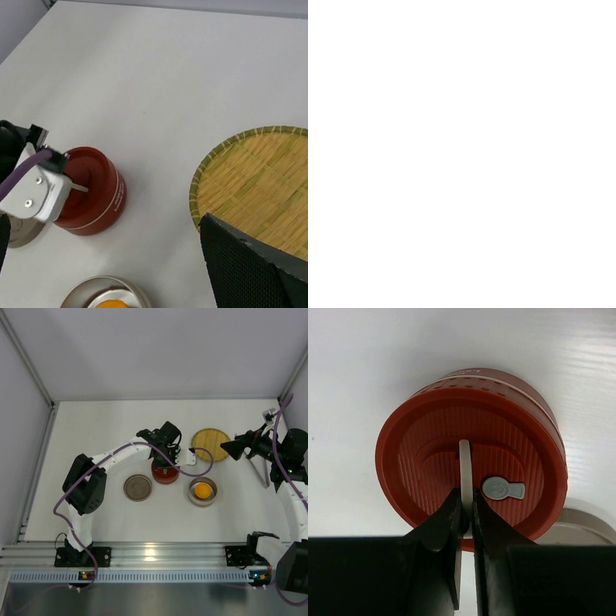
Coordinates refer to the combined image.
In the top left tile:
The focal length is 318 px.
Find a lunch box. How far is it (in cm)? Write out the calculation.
Location: (92, 190)
Edges: (86, 235), (101, 152)
Apparent size = √((101 − 86)² + (235 − 152)²) = 84 px
Physical size ≈ 11.4 cm
Depth = focal length × physical size ÷ apparent size = 318 × 11.4 ÷ 84 = 43.2 cm
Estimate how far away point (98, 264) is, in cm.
41.9
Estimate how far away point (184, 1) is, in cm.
61.5
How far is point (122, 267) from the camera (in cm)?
40.2
